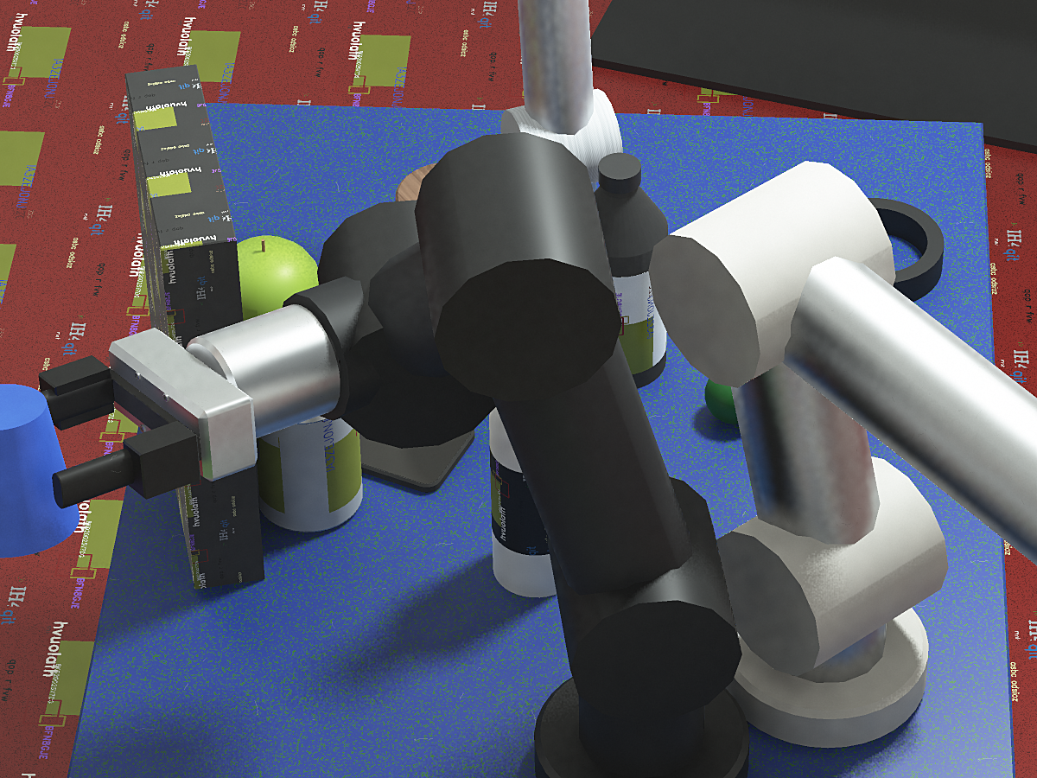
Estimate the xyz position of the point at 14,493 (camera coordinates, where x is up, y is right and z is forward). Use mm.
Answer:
(-60, -291, 2165)

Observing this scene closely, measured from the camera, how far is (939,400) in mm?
2238

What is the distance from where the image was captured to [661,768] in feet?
7.814

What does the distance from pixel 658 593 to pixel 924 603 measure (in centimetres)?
34.4

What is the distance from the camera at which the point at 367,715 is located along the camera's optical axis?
247.8 cm

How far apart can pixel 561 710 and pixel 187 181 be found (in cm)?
41.8

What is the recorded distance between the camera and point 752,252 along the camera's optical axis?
7.456 ft

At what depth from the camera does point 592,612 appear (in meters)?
2.274

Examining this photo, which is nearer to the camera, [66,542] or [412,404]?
[412,404]

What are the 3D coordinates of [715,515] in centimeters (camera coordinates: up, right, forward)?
(-8.8, 13.8, 261.5)

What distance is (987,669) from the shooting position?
2.501 metres

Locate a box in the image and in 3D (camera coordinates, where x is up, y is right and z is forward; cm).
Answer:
(193, 291), at (6.2, -20.8, 239.5)

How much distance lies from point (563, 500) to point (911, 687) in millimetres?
345

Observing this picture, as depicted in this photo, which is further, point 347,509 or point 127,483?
point 347,509

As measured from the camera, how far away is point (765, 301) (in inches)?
89.25

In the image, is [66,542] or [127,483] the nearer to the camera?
[127,483]

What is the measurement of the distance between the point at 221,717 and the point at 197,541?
13.1 centimetres

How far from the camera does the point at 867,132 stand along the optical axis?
2936 millimetres
